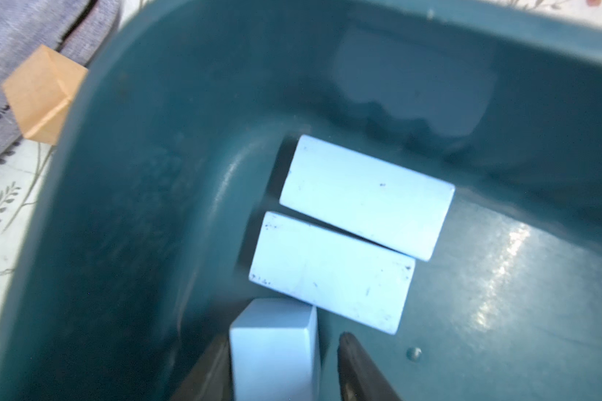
<question>In 3D, how far are the fingertips from the blue cube at pixel [274, 360]? A rough figure will do.</question>
<answer>0.02 meters</answer>
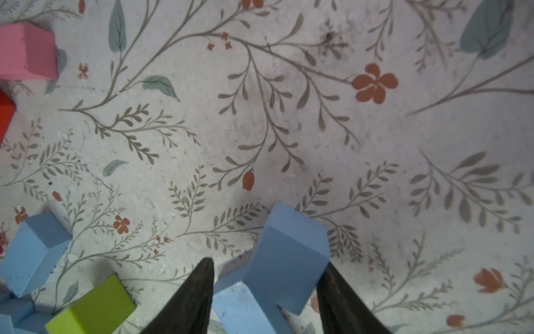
<question>In 3D, how far are the fingertips from the green cube at pixel [92, 306]? A rough figure will do.</question>
<answer>0.12 meters</answer>
